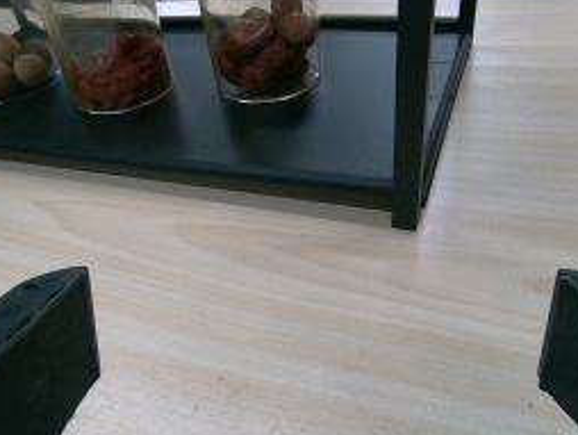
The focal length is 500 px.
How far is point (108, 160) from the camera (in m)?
0.25
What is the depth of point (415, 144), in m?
0.18
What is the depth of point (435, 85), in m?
0.27
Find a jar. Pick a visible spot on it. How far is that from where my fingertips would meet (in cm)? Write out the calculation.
Where the fingertips would meet: pixel (311, 282), depth ≈ 11.2 cm
Jar: pixel (260, 17), depth ≈ 25.3 cm
Ahead = object depth − fingertip depth = 25.3 − 11.2 = 14.1 cm
Right of the fingertips ≈ -1.5 cm
Down from the fingertips ≈ -12.8 cm
Total distance = √(ahead² + right² + down²) = √(14.1² + (-1.5)² + (-12.8)²) = 19.1 cm
